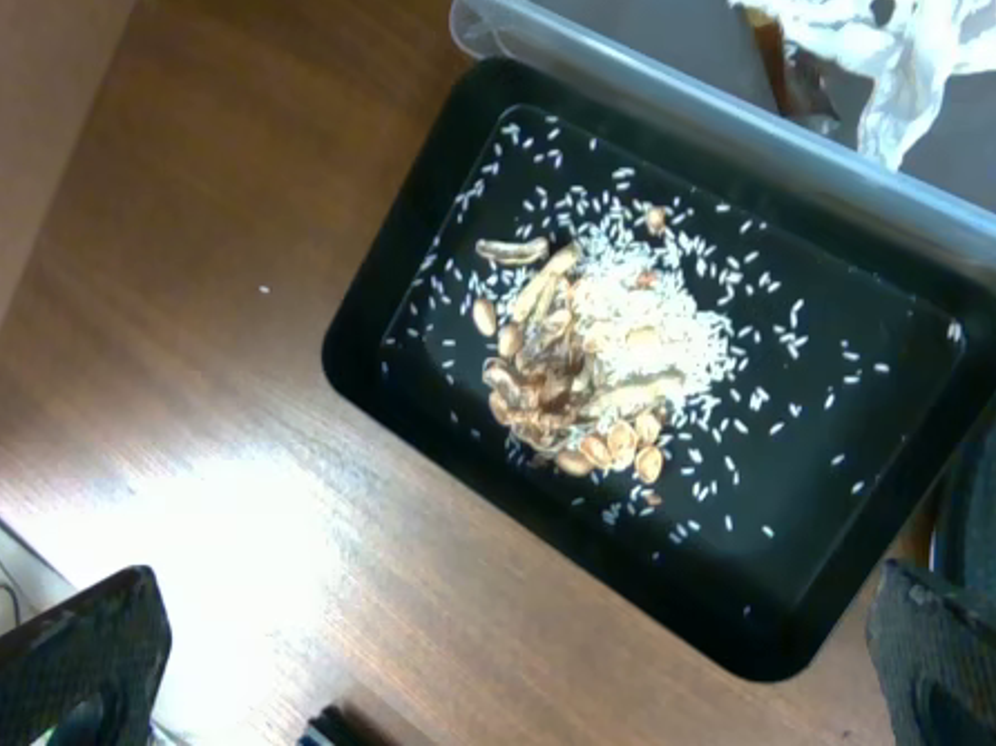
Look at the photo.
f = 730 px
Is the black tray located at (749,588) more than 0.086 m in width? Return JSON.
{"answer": true}
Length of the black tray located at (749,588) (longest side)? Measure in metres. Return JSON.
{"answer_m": 0.281}
